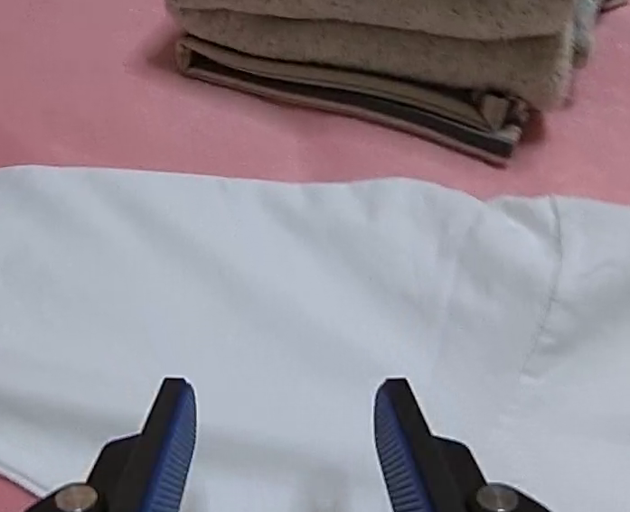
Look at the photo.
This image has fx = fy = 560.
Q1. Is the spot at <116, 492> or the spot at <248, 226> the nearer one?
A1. the spot at <116, 492>

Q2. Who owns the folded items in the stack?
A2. I can't tell from the photo.

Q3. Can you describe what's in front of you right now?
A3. A white piece of fabric with a visible seam is spread out on a pink surface, between and beyond my two gripper fingers. Behind it is a stack of folded cloth items, mostly brownish.

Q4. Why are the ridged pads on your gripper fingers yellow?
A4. The ridged pads on my fingers are blue, not yellow.

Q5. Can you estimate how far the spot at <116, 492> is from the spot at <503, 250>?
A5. ~17.7 centimetres

